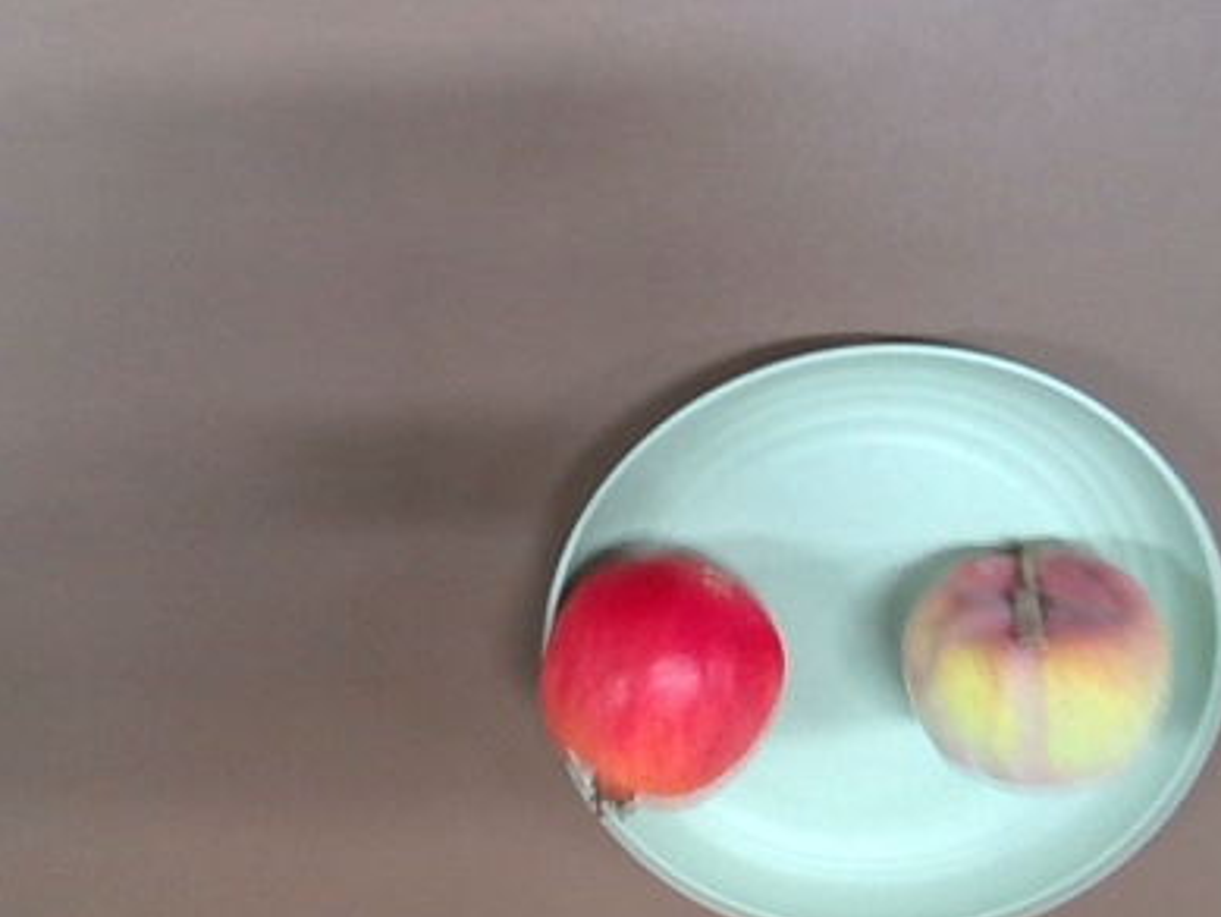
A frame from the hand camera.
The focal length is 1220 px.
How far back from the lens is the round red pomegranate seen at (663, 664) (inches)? Roughly 14.6 inches
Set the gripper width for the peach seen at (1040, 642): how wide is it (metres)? Roughly 0.080 metres
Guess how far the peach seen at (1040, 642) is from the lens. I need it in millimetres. Roughly 363 millimetres
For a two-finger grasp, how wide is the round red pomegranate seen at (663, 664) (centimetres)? Roughly 7.7 centimetres
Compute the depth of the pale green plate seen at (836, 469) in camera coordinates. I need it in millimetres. Roughly 413 millimetres
